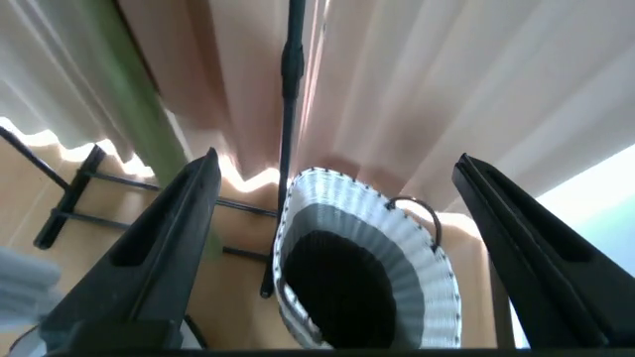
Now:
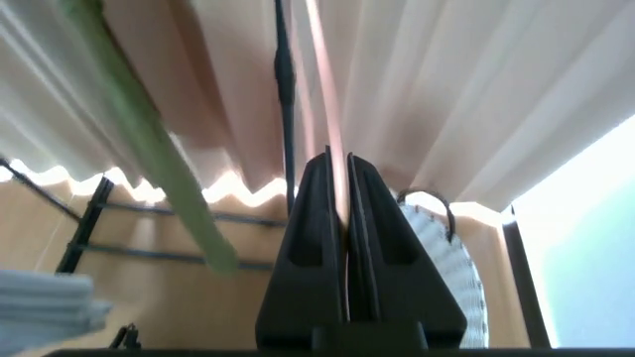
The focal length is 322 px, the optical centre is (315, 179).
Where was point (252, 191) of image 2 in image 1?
[244, 178]
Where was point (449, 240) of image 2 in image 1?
[434, 250]
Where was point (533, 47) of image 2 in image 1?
[541, 70]
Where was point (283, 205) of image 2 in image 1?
[273, 195]
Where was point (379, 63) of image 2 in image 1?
[387, 67]
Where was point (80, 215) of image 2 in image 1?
[68, 182]
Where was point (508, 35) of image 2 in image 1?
[519, 55]
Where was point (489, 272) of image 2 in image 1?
[468, 285]
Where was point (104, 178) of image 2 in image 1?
[95, 148]
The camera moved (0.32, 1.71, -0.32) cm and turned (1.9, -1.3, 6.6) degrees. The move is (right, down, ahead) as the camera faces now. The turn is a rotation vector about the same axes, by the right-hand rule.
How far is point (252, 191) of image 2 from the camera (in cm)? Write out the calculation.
Same point in image 1: (244, 178)
Lens distortion: small
Corrected for the turn = (244, 178) rotated by (-1.9, 1.3, -6.6) degrees = (253, 196)
Shift in y = 196 - 191 = 5 px, too small to triangulate
Estimated depth: about 119.6 cm
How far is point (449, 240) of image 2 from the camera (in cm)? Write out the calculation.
Same point in image 1: (434, 250)
Lens distortion: small
Corrected for the turn = (434, 250) rotated by (-1.9, 1.3, -6.6) degrees = (451, 247)
Shift in y = 247 - 240 = 7 px, too small to triangulate
Estimated depth: about 70.1 cm
